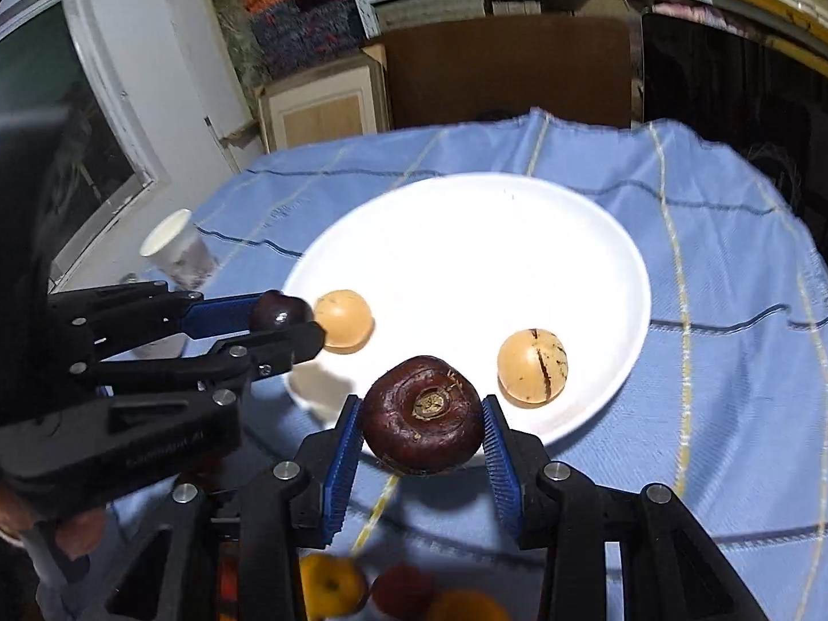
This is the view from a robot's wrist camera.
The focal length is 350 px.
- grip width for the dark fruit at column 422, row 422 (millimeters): 40
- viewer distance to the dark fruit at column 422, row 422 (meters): 0.11
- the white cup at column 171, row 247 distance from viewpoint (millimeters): 294
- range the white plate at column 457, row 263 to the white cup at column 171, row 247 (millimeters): 292
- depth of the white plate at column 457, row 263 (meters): 0.28
